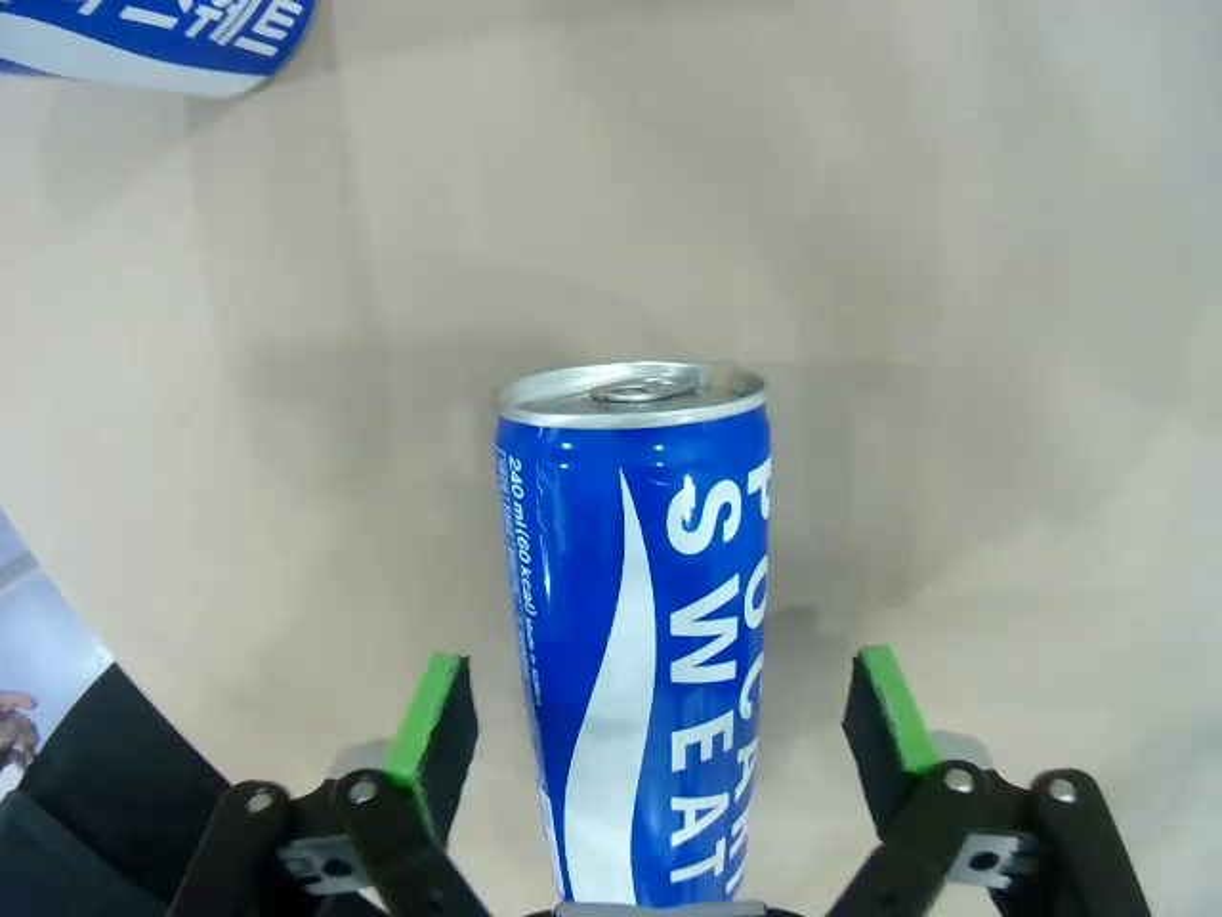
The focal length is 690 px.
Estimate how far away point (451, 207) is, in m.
0.143
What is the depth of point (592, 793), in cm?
12.8
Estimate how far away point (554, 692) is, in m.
0.125
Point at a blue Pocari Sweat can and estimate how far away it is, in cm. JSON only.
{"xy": [642, 631], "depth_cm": 11.5}
